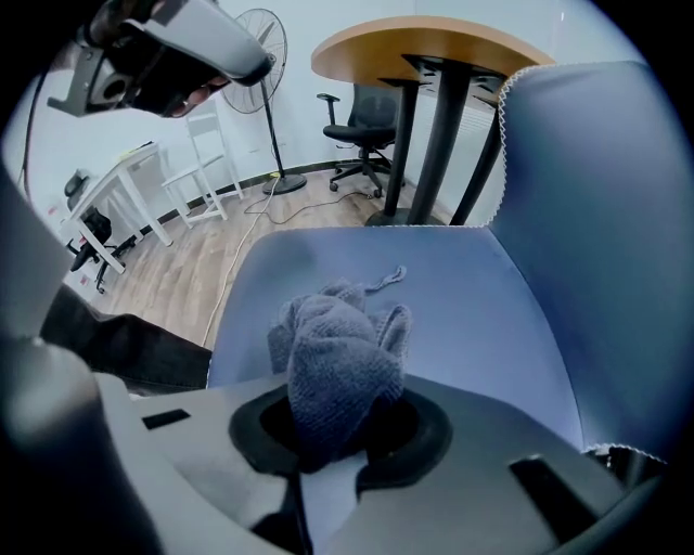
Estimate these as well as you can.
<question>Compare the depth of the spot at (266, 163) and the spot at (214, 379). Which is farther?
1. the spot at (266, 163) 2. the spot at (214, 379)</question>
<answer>1</answer>
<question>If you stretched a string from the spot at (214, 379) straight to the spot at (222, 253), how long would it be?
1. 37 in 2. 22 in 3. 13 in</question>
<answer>1</answer>
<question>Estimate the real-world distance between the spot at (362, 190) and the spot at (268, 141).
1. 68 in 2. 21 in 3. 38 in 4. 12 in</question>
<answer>3</answer>
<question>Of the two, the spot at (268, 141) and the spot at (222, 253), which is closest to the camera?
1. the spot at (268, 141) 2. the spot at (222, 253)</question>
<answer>2</answer>
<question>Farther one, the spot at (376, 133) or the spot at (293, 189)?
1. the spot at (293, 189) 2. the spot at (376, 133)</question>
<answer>1</answer>
